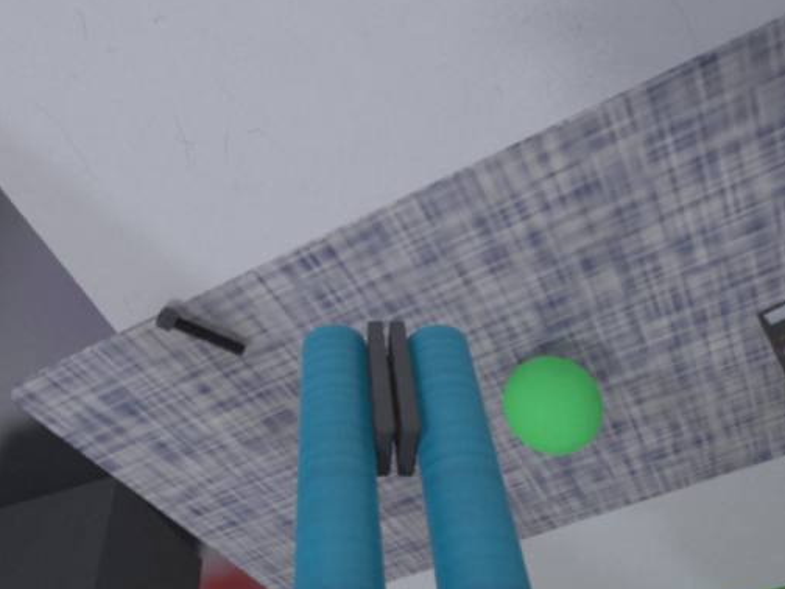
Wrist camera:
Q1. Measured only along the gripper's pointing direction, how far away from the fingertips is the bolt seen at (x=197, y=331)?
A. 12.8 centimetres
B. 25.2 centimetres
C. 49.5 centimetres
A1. A

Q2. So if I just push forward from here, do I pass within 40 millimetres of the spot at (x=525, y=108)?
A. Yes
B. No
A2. B

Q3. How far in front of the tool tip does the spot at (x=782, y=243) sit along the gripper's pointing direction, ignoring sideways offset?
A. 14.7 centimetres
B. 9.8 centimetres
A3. A

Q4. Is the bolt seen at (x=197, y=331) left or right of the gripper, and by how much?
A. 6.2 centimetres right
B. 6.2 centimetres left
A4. B

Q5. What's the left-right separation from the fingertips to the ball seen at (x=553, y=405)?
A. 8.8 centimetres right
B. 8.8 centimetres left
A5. A

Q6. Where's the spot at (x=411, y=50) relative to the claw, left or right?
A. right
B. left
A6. A

